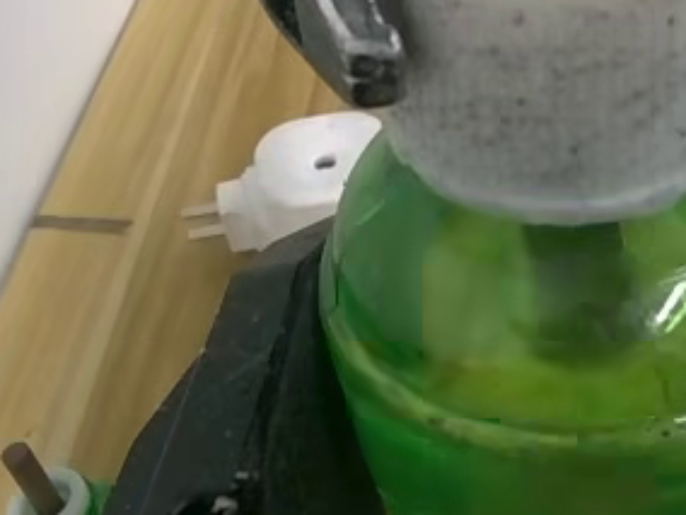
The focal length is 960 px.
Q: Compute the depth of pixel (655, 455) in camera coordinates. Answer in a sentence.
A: The camera sees pixel (655, 455) at a depth of 66 millimeters.
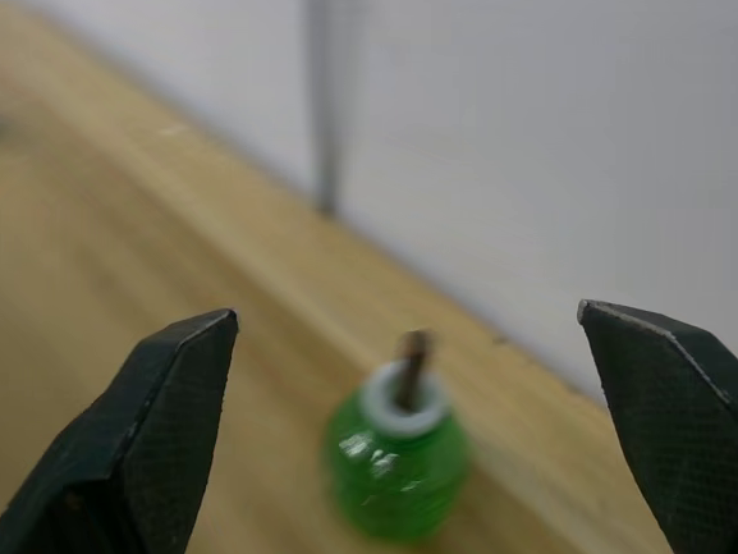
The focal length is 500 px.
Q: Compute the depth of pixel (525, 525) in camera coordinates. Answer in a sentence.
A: The camera sees pixel (525, 525) at a depth of 180 millimeters.
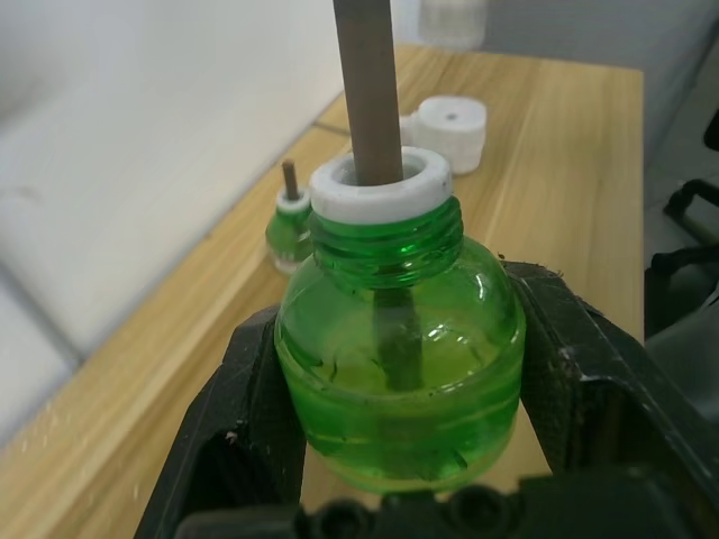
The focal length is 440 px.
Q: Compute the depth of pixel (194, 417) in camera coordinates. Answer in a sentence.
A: The camera sees pixel (194, 417) at a depth of 66 millimeters.
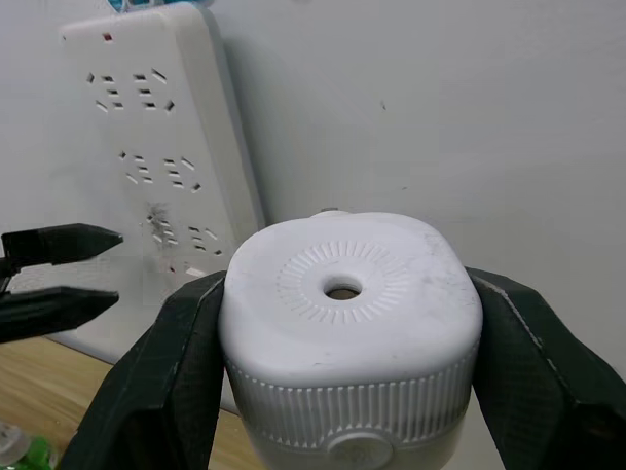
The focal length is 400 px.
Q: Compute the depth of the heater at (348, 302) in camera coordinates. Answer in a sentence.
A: The camera sees the heater at (348, 302) at a depth of 84 millimeters.
